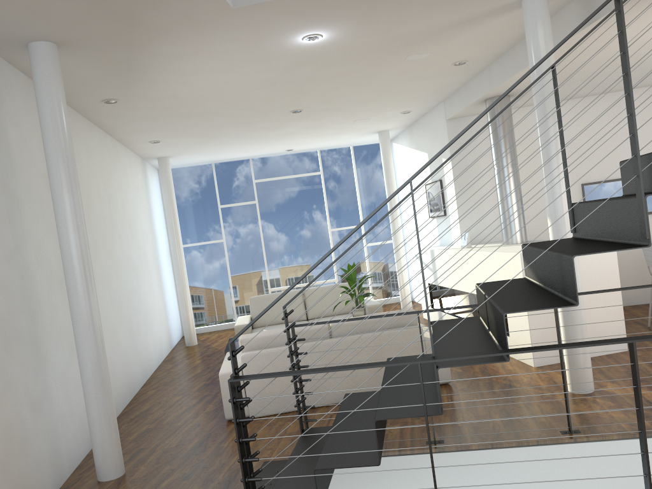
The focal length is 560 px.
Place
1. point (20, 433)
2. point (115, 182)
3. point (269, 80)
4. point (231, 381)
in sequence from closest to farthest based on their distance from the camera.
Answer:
1. point (231, 381)
2. point (20, 433)
3. point (269, 80)
4. point (115, 182)

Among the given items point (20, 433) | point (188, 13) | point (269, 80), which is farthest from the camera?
point (269, 80)

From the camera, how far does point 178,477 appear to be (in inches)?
119

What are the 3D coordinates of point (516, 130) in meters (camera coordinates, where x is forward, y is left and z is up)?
(5.93, -2.00, 1.35)

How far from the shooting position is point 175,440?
362 cm

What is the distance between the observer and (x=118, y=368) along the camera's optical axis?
4.58 metres

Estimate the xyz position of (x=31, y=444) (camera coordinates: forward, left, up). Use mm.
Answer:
(2835, 1479, -928)

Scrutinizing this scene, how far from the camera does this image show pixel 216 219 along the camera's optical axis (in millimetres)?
8193

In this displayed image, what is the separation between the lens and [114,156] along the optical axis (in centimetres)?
551

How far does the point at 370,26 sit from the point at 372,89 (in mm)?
1614

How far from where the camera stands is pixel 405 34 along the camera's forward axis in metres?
3.71

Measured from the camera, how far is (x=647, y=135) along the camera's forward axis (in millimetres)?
5736

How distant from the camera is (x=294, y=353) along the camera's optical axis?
3.09 metres

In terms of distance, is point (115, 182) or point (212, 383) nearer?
point (212, 383)

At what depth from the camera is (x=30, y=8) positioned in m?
2.61

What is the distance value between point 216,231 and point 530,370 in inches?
208

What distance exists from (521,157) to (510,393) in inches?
124

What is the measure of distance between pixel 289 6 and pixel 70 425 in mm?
2727

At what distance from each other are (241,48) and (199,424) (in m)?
2.51

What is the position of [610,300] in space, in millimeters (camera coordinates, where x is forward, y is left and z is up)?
(4195, -2113, -309)

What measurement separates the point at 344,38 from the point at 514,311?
238 cm

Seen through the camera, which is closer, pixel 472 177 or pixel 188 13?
pixel 188 13

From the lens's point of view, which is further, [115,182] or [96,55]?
[115,182]
